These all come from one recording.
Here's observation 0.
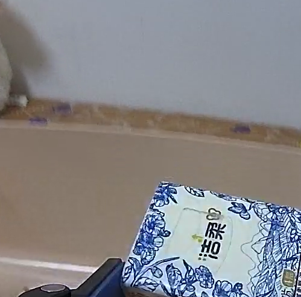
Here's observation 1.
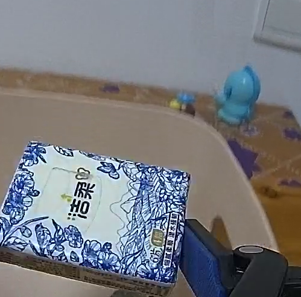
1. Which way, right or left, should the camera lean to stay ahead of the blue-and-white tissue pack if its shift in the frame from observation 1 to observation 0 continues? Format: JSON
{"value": "right"}
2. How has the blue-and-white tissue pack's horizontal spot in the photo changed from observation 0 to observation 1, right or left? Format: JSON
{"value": "left"}
